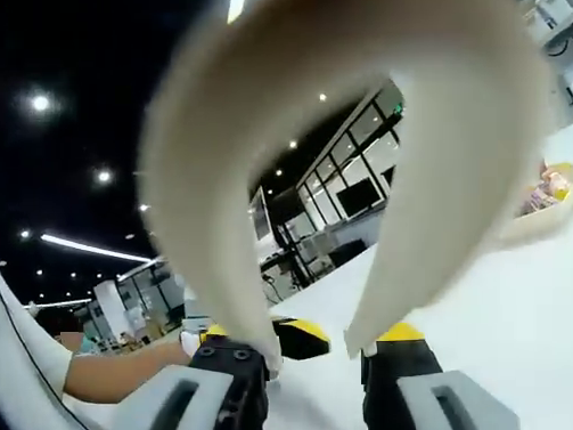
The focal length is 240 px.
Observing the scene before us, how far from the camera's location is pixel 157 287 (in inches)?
199.76

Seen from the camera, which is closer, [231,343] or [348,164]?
[231,343]

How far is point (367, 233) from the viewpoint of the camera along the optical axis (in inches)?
102.14

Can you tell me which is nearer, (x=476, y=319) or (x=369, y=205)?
(x=476, y=319)

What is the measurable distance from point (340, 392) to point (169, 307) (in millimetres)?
6107

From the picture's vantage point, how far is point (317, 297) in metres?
0.553

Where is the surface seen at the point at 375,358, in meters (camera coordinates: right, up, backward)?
(0.029, -0.051, -0.069)

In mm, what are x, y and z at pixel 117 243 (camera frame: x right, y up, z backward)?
(-3798, -661, -4395)

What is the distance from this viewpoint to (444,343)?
6.18 inches

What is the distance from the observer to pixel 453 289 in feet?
0.758

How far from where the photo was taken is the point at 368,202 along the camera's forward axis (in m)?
3.010

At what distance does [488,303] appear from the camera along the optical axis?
0.160 metres

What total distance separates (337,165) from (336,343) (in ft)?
15.924

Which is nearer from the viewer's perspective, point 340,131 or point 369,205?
point 369,205

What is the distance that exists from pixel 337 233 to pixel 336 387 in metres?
3.037

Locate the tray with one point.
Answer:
(542, 220)

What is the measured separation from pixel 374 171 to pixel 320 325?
4.198 meters

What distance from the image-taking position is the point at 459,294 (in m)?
0.212
